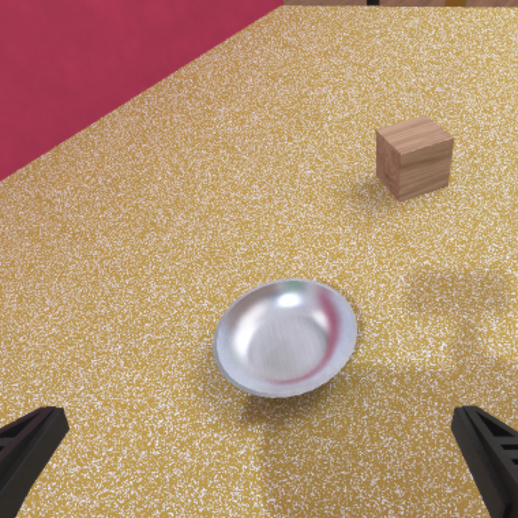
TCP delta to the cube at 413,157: 12 centimetres to the right, then 3 centimetres up, then 30 centimetres forward.
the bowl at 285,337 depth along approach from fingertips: 18 centimetres.
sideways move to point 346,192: 6 centimetres to the right.
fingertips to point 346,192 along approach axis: 34 centimetres.
